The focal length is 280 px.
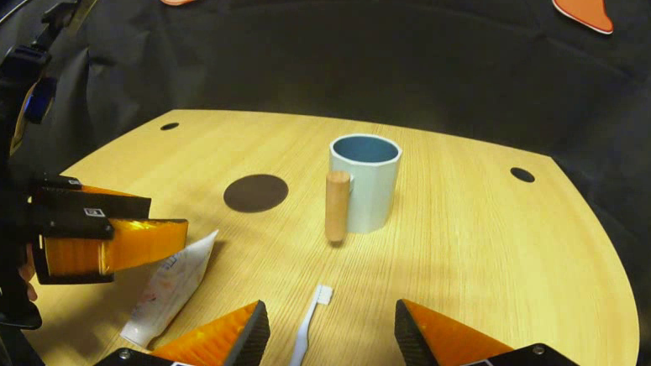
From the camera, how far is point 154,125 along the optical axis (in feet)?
2.10

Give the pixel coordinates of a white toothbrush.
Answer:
[294, 362]

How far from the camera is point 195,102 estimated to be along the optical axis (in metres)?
0.70

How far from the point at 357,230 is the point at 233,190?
17.9 cm

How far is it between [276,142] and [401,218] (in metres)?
0.29

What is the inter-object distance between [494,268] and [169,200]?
1.353 ft

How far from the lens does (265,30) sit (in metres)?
0.51

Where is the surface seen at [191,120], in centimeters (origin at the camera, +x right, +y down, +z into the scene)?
(-35.3, -19.1, 63.6)

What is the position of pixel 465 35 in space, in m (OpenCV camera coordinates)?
(0.265, -0.322, 0.389)

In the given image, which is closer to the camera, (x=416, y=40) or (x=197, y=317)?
(x=197, y=317)

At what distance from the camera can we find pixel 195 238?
0.879 ft

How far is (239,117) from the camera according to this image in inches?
24.81

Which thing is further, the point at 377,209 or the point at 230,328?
the point at 377,209

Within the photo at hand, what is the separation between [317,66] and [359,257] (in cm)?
47.3

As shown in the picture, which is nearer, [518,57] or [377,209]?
[377,209]

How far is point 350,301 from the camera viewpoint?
203 mm

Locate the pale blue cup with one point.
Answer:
[364, 183]

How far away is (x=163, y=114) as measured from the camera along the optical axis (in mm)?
757

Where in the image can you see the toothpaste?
(168, 287)

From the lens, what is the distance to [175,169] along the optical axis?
40.7 cm
